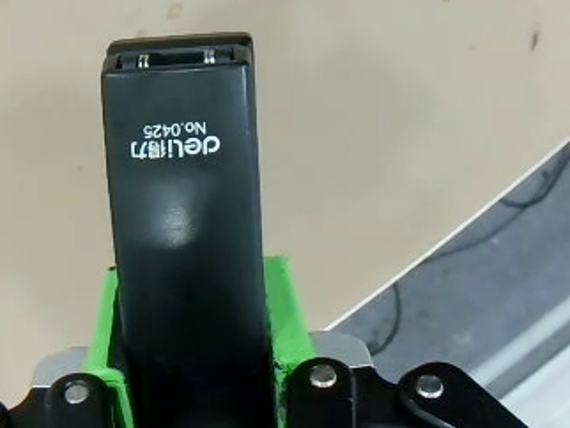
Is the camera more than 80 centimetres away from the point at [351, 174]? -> no
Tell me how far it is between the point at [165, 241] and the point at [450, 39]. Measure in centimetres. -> about 30.9 centimetres
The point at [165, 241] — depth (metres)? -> about 0.115 metres
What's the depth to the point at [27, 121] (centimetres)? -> about 35.7 centimetres
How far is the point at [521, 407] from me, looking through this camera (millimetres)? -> about 1463 millimetres
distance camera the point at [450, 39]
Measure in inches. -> about 14.8 inches
